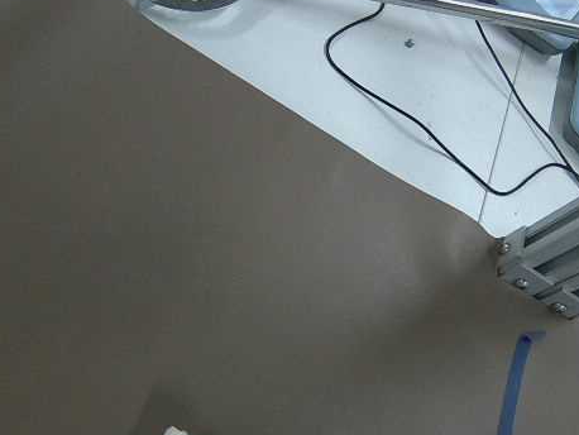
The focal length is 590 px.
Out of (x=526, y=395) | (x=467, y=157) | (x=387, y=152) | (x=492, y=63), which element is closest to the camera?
(x=526, y=395)

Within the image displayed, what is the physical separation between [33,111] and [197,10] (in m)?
0.243

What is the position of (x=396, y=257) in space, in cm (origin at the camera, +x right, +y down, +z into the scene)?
(6.6, 2.5, 35.9)

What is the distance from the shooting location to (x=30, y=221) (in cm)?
28.7

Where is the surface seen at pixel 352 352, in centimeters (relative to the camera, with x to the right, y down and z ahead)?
(3.4, 7.4, 32.0)

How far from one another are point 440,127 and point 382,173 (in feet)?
0.759

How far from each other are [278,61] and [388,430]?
34.8cm

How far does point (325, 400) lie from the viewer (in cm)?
30.2

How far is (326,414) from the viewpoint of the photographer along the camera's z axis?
0.982 ft

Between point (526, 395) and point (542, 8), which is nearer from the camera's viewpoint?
point (526, 395)

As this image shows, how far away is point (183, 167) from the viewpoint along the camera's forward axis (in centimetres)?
33.2

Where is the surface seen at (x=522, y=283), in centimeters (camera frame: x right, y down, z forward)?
(15.2, 4.3, 37.2)

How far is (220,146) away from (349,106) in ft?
0.759

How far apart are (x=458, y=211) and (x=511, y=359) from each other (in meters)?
0.101

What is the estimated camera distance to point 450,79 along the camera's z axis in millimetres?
627

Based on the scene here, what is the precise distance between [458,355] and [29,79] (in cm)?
28.4

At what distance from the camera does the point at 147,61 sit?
0.353 meters

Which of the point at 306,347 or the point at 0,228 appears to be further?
the point at 306,347

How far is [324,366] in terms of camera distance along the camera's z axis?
31.1cm

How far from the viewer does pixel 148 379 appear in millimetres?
275

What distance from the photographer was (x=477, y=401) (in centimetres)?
33.6

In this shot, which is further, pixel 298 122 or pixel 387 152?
pixel 387 152

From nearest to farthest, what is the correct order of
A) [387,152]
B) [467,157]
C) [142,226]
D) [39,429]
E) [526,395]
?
[39,429], [142,226], [526,395], [387,152], [467,157]
